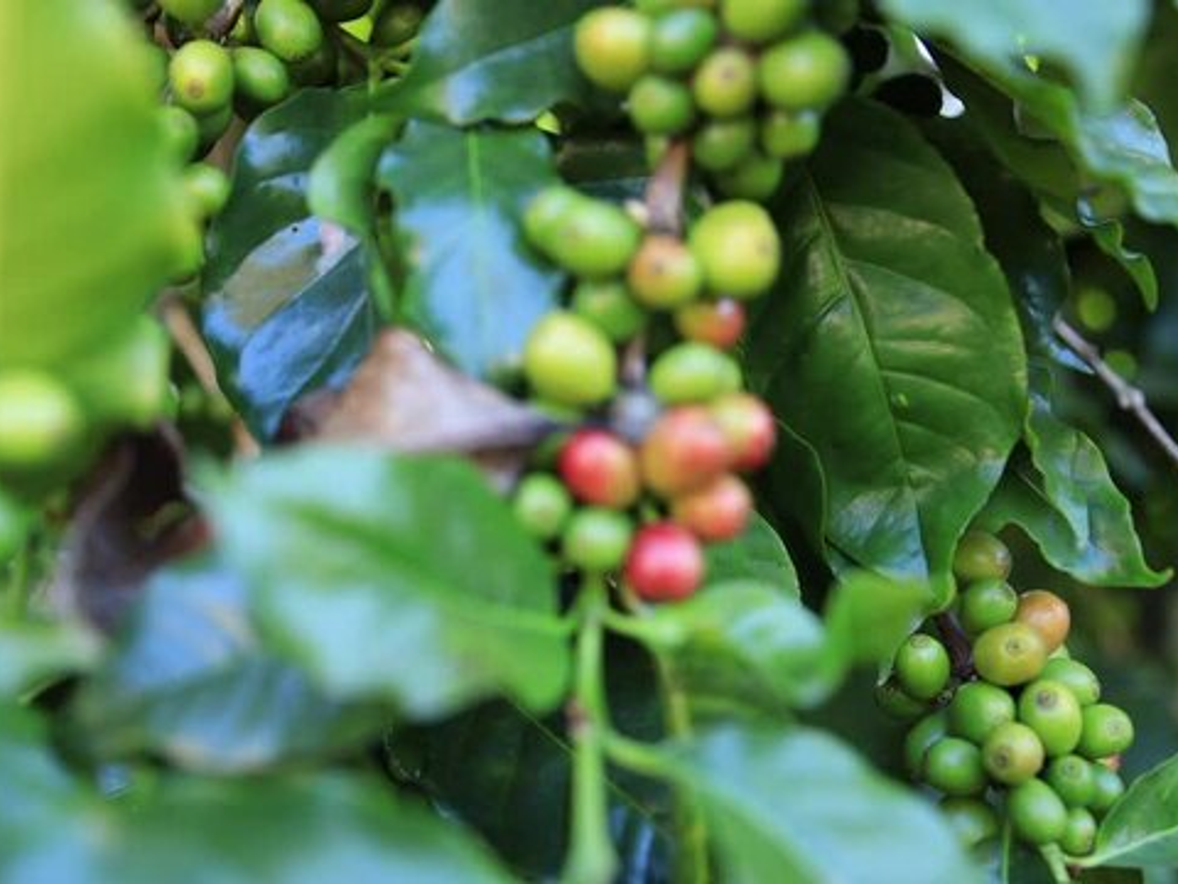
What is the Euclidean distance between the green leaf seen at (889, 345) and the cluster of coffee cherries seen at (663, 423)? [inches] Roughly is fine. 4 in.
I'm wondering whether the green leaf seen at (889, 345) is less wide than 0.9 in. No.
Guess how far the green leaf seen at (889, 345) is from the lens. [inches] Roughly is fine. 17 in.
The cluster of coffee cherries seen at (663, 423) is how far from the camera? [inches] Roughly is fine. 14 in.
